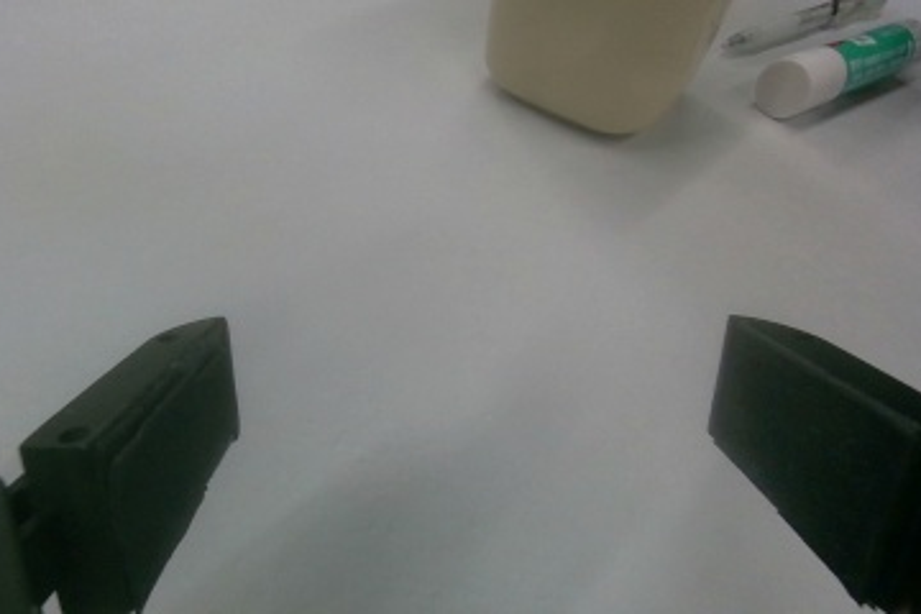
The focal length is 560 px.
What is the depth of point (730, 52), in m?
0.286
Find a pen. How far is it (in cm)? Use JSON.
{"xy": [771, 31], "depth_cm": 29.9}
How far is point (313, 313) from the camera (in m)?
0.169
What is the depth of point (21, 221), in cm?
18.4
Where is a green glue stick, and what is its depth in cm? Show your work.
Position in the image: (809, 78)
Endpoints: (832, 44), (851, 91)
Span in pixels = √((851 − 832)² + (91 − 44)²) = 51 px
Physical span ≈ 2.3 cm
Depth = focal length × physical span ÷ span in pixels = 560 × 2.3 ÷ 51 = 25.3 cm
